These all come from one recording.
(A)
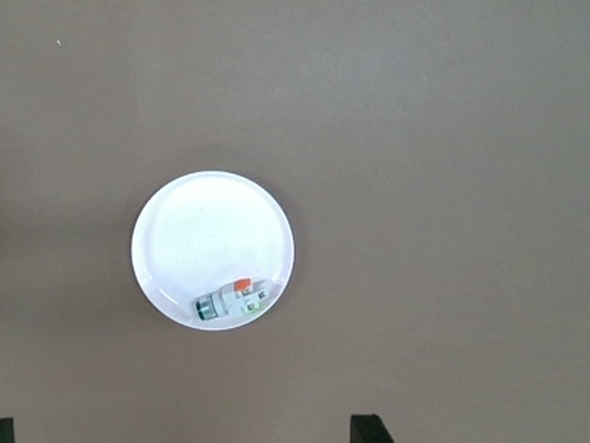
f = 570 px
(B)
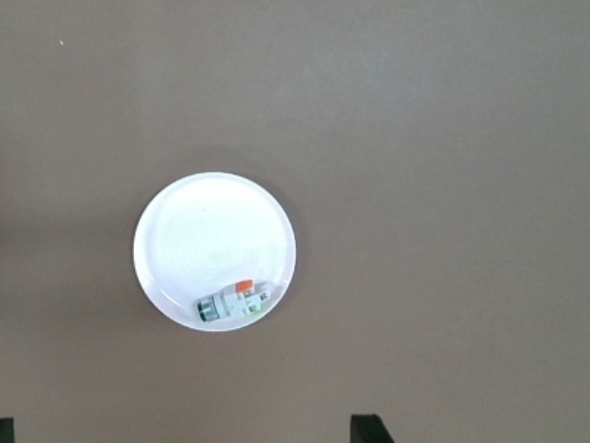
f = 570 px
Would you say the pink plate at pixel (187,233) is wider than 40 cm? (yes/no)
no

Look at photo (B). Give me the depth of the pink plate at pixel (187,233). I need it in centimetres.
65.7 cm

